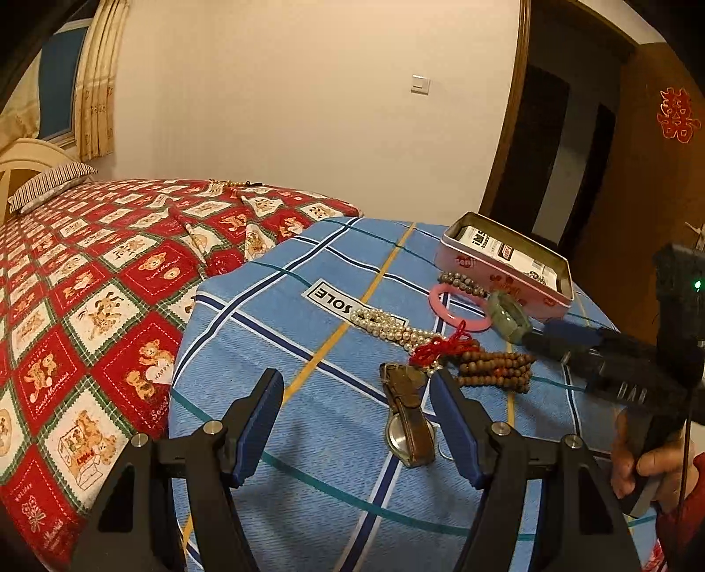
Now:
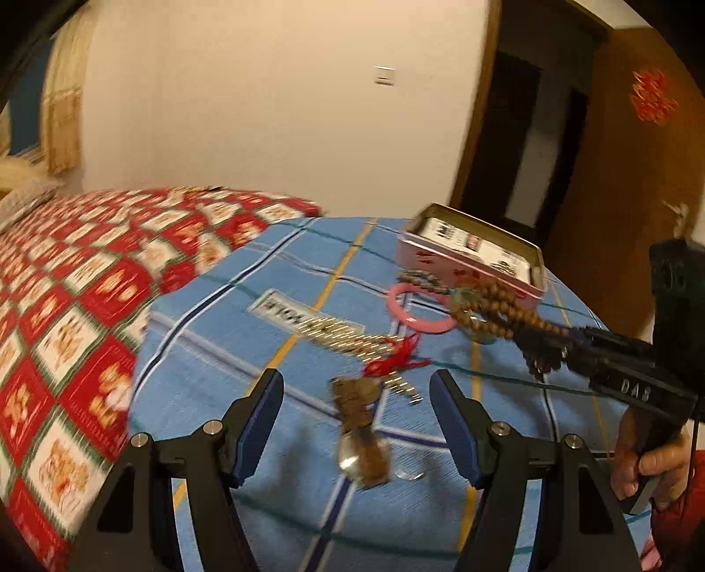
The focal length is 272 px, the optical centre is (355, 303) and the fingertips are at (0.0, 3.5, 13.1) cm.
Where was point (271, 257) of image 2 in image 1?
[319, 250]
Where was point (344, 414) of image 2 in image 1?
[393, 396]
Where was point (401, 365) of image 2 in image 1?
[443, 358]
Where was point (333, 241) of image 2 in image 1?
[377, 240]
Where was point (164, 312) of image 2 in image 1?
[213, 293]
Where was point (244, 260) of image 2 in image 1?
[294, 251]
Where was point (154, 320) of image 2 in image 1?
[203, 300]
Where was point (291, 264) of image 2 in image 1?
[338, 258]
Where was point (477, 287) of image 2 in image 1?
[510, 293]
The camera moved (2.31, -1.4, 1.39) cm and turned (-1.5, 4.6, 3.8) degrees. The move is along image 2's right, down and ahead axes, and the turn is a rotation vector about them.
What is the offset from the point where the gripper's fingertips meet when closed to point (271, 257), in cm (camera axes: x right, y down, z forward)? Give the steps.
Match in image 1: (319, 250)
Lens distortion: too large to triangulate
Estimated depth ≈ 29.5 cm
Right of the camera ≈ -9.5 cm
Down from the camera ≈ -5.2 cm
From the fingertips = (right, down, depth) - fingertips = (-9.5, -5.2, 29.5) - (0.0, 3.5, 13.1) = (-9.5, -8.7, 16.4) cm
Is that point where the fingertips would close? no
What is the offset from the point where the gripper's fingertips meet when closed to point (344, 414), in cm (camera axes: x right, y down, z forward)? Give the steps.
Match in image 1: (393, 396)
Lens distortion: too large to triangulate
Estimated depth ≈ 16.2 cm
Right of the camera ≈ -0.7 cm
Down from the camera ≈ 7.1 cm
From the fingertips = (right, down, depth) - fingertips = (-0.7, 7.1, 16.2) - (0.0, 3.5, 13.1) = (-0.7, 3.6, 3.1) cm
Is that point where the fingertips would close? no
